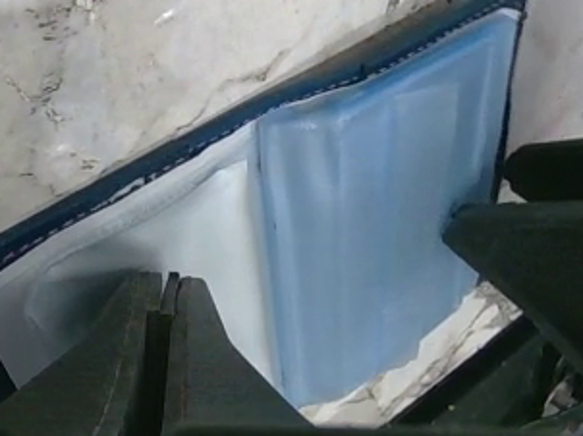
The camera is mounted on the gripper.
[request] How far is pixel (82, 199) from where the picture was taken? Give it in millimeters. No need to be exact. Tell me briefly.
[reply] 133 millimetres or so.
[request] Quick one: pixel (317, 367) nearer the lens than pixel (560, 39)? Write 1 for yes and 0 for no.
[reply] 1
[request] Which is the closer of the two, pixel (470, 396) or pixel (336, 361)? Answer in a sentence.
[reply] Pixel (336, 361) sits closer.
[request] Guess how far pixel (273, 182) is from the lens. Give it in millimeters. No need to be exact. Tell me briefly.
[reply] Close to 165 millimetres.
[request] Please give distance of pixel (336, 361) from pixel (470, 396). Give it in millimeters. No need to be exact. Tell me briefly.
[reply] ~148 millimetres
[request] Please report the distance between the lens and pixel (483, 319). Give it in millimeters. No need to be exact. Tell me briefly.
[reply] Roughly 301 millimetres.
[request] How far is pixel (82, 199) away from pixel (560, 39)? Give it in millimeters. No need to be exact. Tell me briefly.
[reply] Looks like 169 millimetres.
